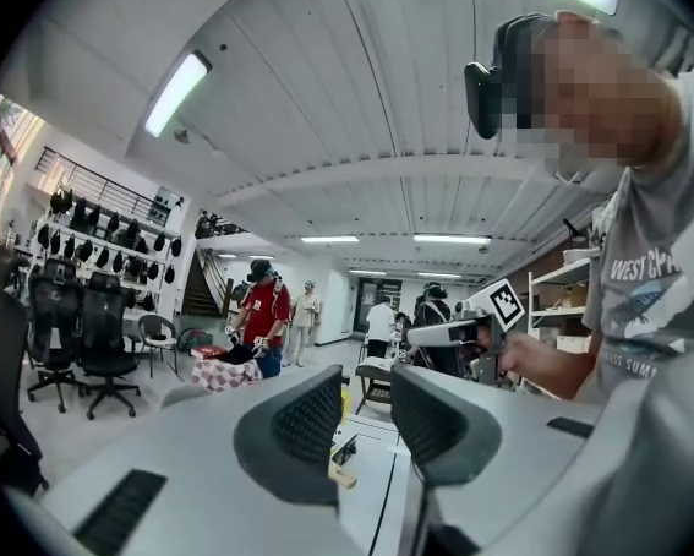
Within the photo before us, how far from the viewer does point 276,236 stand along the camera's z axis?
481.9cm

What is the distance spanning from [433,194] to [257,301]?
257.9 cm

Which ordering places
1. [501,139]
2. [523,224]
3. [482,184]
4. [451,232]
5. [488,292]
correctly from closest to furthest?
1. [488,292]
2. [501,139]
3. [482,184]
4. [523,224]
5. [451,232]

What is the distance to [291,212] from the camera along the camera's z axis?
3510mm

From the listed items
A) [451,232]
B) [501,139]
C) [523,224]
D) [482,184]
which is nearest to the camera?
[501,139]

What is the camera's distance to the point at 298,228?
14.134 feet

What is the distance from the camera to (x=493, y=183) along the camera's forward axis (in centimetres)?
173.6

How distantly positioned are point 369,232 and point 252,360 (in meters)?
3.33

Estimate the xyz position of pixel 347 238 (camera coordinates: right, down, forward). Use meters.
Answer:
(-0.005, -0.731, 3.344)

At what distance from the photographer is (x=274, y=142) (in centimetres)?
182.4

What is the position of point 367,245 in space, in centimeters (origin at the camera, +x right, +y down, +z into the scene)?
(52.1, -82.6, 461.1)

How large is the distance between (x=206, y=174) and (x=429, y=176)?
334.9 cm

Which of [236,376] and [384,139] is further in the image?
[384,139]

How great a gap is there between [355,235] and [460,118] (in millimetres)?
2407

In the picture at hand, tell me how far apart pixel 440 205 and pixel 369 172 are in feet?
4.19

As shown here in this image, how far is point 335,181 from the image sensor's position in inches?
86.76

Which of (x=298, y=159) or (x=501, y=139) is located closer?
(x=501, y=139)

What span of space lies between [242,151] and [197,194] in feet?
5.89

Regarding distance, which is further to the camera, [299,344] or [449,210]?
[299,344]

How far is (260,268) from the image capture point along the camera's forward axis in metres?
1.67

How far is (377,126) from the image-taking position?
4.856 feet

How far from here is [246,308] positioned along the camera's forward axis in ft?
6.00

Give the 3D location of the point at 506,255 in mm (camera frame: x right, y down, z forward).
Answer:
(3794, -558, 3517)
